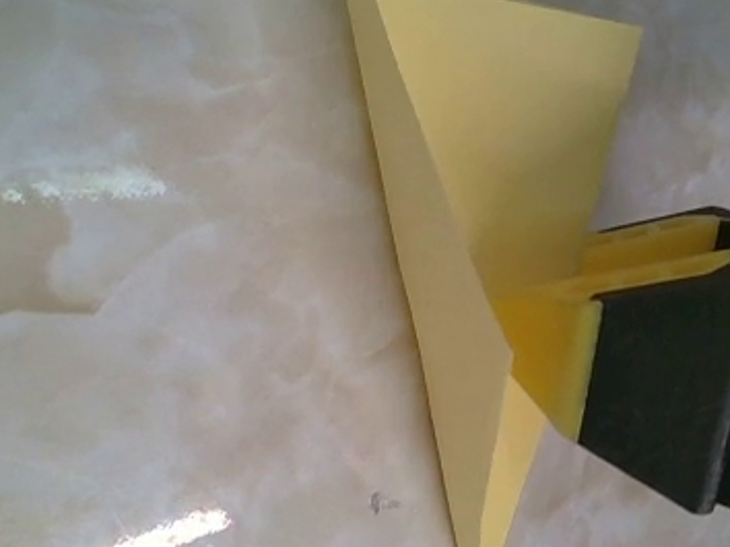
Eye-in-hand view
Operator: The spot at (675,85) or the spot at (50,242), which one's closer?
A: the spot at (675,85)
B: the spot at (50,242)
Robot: B
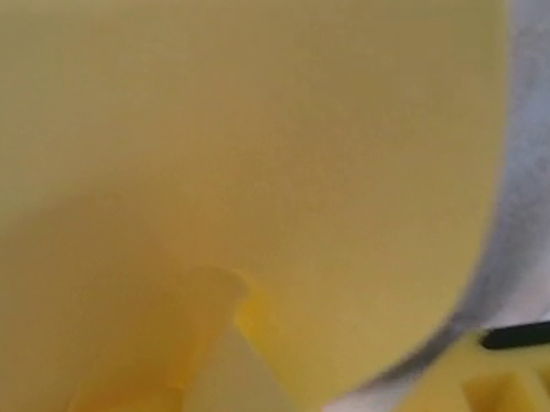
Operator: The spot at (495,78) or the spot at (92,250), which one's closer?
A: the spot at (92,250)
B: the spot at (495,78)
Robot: A
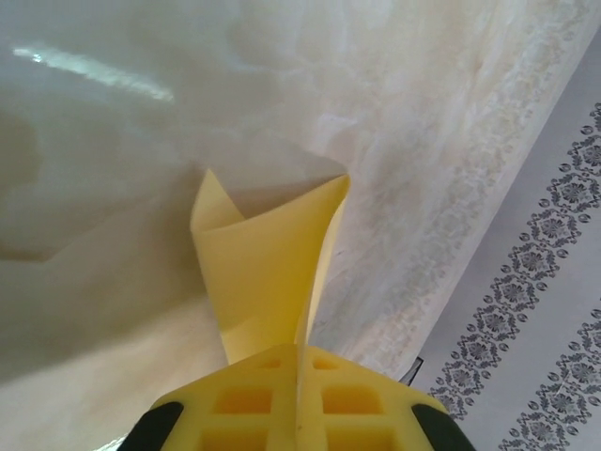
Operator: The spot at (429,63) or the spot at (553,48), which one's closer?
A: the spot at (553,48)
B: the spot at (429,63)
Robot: B
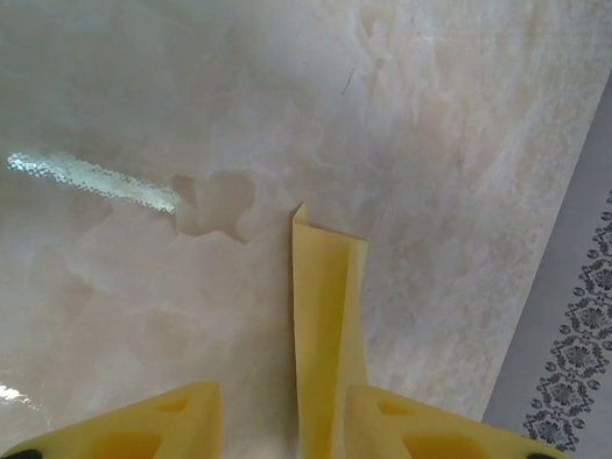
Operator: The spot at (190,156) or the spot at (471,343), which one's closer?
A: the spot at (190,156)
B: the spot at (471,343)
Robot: A
